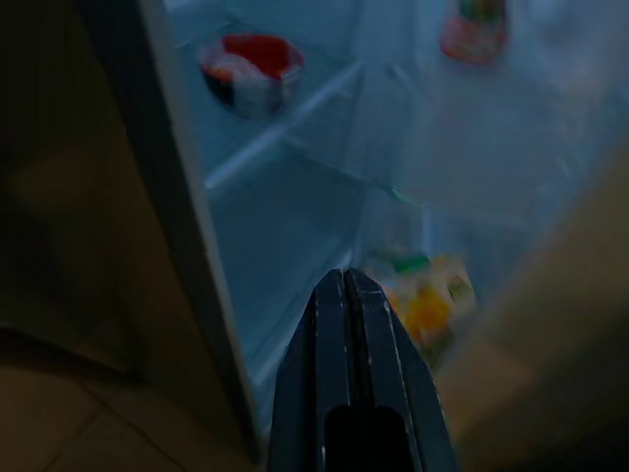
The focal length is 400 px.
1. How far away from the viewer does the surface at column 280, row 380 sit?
The photo places the surface at column 280, row 380 at a depth of 7.4 centimeters.
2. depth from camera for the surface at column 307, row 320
Relative to the camera, the surface at column 307, row 320 sits at a depth of 8.5 centimeters.
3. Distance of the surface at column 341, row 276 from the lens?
The scene depth at the surface at column 341, row 276 is 10.0 centimeters.
